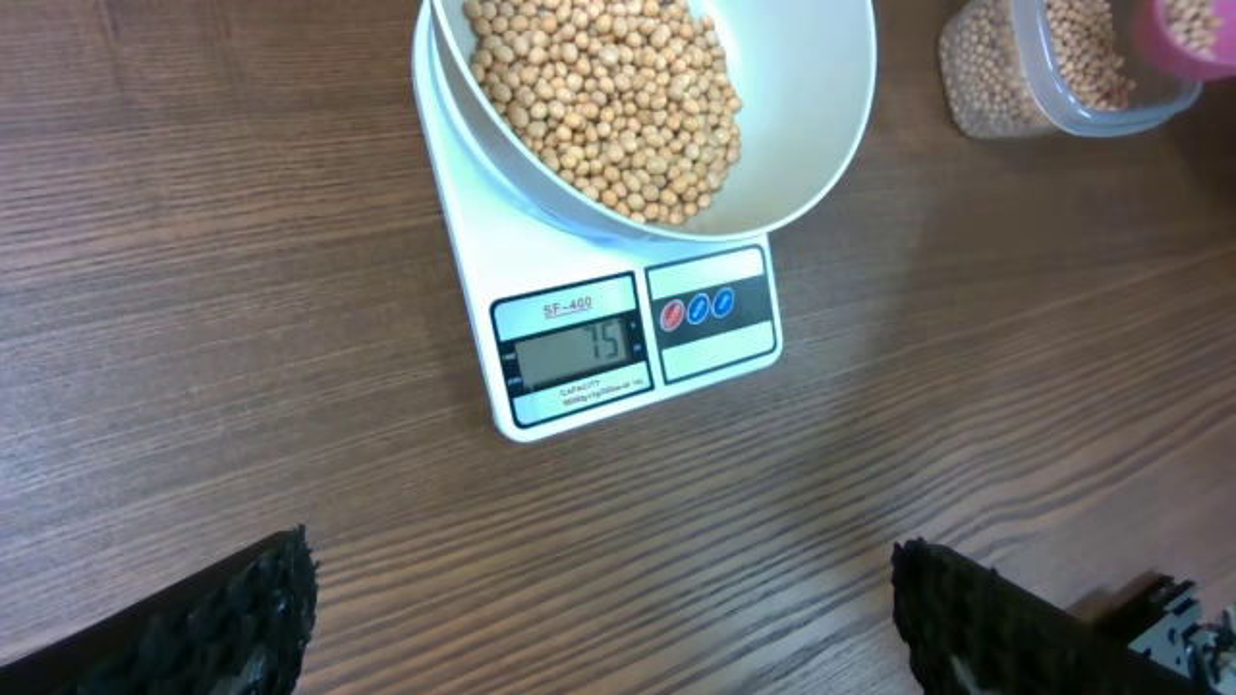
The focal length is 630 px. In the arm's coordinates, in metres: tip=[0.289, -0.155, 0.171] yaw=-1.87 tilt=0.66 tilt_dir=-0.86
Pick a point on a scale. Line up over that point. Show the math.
Scale: at (620, 321)
Where the gripper would land: (452, 462)
Error right in the image ≈ 0.069 m
Error up in the image ≈ 0.062 m
Image right, in the arm's axes = (cos(yaw), sin(yaw)) = (cos(-1.87), sin(-1.87)) = (-0.295, -0.956)
Image up, in the arm's axes = (-sin(yaw), cos(yaw)) = (0.956, -0.295)
Move = error right * image right + error up * image up = 0.069 * (-0.295, -0.956) + 0.062 * (0.956, -0.295) = (0.039, -0.084) m
New position = tip + move = (0.289, -0.155) + (0.039, -0.084) = (0.328, -0.239) m
Distance to move = sqrt(0.039^2 + (-0.084)^2) = 0.093 m
Already lined up (within 0.02 m)? 0.093 >= 0.02, so no
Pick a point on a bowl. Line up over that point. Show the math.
Bowl: at (800, 41)
Where the gripper would land: (452, 462)
Error right in the image ≈ 0.126 m
Error up in the image ≈ 0.176 m
Image right, in the arm's axes = (cos(yaw), sin(yaw)) = (cos(-1.87), sin(-1.87)) = (-0.295, -0.956)
Image up, in the arm's axes = (-sin(yaw), cos(yaw)) = (0.956, -0.295)
Move = error right * image right + error up * image up = 0.126 * (-0.295, -0.956) + 0.176 * (0.956, -0.295) = (0.131, -0.172) m
New position = tip + move = (0.289, -0.155) + (0.131, -0.172) = (0.420, -0.327) m
Distance to move = sqrt(0.131^2 + (-0.172)^2) = 0.216 m
Already lined up (within 0.02 m)? 0.216 >= 0.02, so no
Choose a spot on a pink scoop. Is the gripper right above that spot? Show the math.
Pink scoop: at (1165, 55)
Where the gripper would land: (452, 462)
Error right in the image ≈ 0.365 m
Error up in the image ≈ 0.219 m
Image right, in the arm's axes = (cos(yaw), sin(yaw)) = (cos(-1.87), sin(-1.87)) = (-0.295, -0.956)
Image up, in the arm's axes = (-sin(yaw), cos(yaw)) = (0.956, -0.295)
Move = error right * image right + error up * image up = 0.365 * (-0.295, -0.956) + 0.219 * (0.956, -0.295) = (0.102, -0.414) m
New position = tip + move = (0.289, -0.155) + (0.102, -0.414) = (0.391, -0.569) m
Distance to move = sqrt(0.102^2 + (-0.414)^2) = 0.426 m
Lined up (within 0.02 m)? 0.426 >= 0.02, so no
